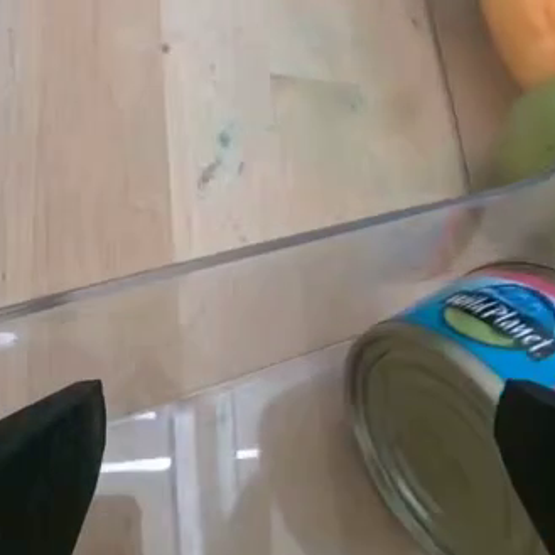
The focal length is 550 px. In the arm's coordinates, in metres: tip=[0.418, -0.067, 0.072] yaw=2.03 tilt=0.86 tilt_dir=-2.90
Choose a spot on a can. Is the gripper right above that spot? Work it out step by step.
Can: pixel (446, 431)
Spot straight below the gripper: (221, 465)
Offset right in the picture ≈ 0.046 m
Offset up in the picture ≈ 0.001 m
Picture right, in the arm's axes = (cos(yaw), sin(yaw)) = (cos(2.03), sin(2.03)) = (-0.443, 0.896)
Picture up, in the arm's axes = (-sin(yaw), cos(yaw)) = (-0.896, -0.443)
Move = offset right × picture right + offset up × picture up = 0.046 × (-0.443, 0.896) + 0.001 × (-0.896, -0.443) = (-0.021, 0.041) m
Goal = tip + move = (0.418, -0.067) + (-0.021, 0.041) = (0.397, -0.026) m
Length of the move = √((-0.021)² + 0.041²) = 0.046 m
Lined up (within 0.02 m)? 0.046 ≥ 0.02, so no
